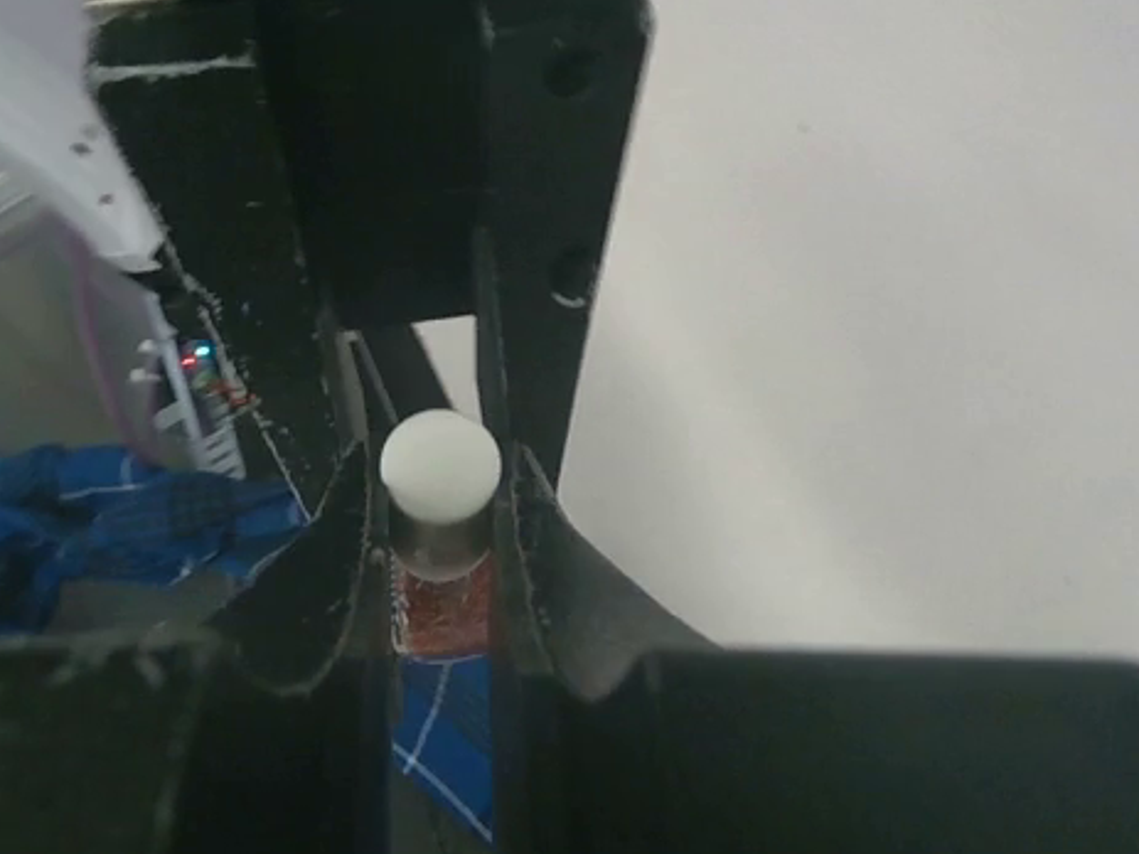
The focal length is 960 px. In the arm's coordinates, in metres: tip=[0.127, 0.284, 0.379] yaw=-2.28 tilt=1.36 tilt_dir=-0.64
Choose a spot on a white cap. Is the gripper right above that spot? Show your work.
White cap: at (441, 463)
Going straight down, the gripper lands at: (687, 712)
Error right in the image ≈ 0.006 m, ignoring height (the point only appears left of the landing spot because of the viewpoint)
Error up in the image ≈ -0.009 m, ignoring height (the point only appears above the landing spot because of the viewpoint)
Image right, in the arm's axes = (cos(yaw), sin(yaw)) = (cos(-2.28), sin(-2.28)) = (-0.651, -0.759)
Image up, in the arm's axes = (-sin(yaw), cos(yaw)) = (0.759, -0.651)
Move = error right · image right + error up · image up = 0.006 · (-0.651, -0.759) + (-0.009) · (0.759, -0.651) = (-0.011, 0.001) m
New position = tip + move = (0.127, 0.284) + (-0.011, 0.001) = (0.116, 0.285) m
Distance to move = √((-0.011)² + 0.001²) = 0.011 m
Lined up (within 0.02 m)? 0.011 < 0.02, so yes
